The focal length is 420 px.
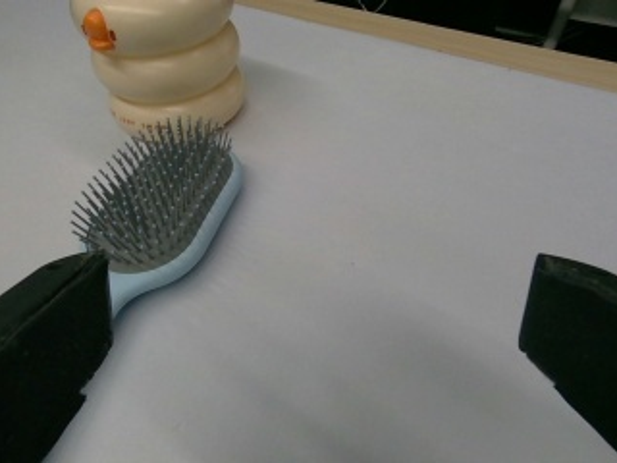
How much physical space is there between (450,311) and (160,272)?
0.14m

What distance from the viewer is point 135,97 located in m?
0.26

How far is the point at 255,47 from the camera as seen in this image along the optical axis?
39.4cm

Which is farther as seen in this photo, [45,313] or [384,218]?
[384,218]

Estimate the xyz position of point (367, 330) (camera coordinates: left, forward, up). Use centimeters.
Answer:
(-2.7, 20.0, -4.7)

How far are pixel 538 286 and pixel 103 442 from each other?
17.1 centimetres

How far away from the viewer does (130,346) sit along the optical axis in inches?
7.65

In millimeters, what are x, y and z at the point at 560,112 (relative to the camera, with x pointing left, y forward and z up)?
(-177, 311, 84)

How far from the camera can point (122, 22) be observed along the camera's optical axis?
22.9cm

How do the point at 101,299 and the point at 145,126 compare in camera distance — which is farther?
the point at 145,126

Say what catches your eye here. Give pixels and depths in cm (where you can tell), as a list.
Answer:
- cream ring-shaped holder (159, 58)
- hairbrush (155, 207): 21.7 cm

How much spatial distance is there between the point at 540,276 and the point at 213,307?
0.514 feet

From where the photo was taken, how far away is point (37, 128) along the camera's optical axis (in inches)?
12.50

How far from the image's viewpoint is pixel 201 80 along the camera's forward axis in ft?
0.87

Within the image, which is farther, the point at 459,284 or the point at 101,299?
the point at 459,284

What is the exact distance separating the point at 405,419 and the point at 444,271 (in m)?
0.08

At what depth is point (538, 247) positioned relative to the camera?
23.0cm

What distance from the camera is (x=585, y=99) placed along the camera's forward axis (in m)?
0.32
